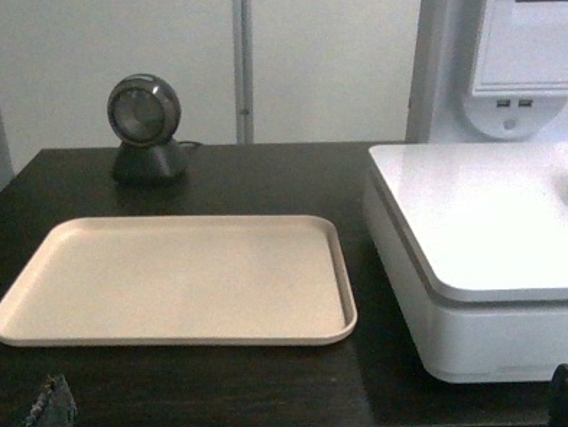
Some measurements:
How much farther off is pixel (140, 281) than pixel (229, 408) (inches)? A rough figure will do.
~6 inches
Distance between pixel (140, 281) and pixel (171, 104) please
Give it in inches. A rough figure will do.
~11 inches
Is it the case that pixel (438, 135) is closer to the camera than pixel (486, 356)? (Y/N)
N
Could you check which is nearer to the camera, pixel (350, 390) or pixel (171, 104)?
pixel (350, 390)
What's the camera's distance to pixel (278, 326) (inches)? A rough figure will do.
~19 inches
